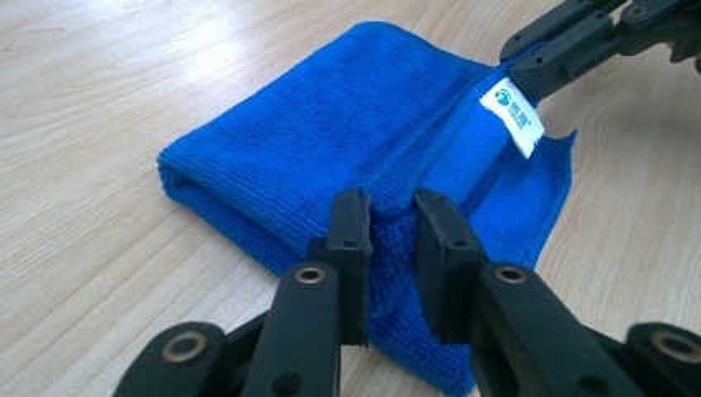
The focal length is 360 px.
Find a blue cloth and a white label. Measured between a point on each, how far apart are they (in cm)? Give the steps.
Blue cloth: at (371, 119), depth ≈ 17.3 cm
White label: at (505, 101), depth ≈ 15.6 cm
Difference in the image plane ≈ 5.7 cm
Depth difference = 17.3 − 15.6 = 1.7 cm
Distance = √(difference in the image plane² + depth difference²) = √(5.7² + 1.7²) = 5.9 cm
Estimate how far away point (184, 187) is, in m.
0.149
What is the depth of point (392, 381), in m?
0.129
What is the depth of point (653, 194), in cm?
19.4
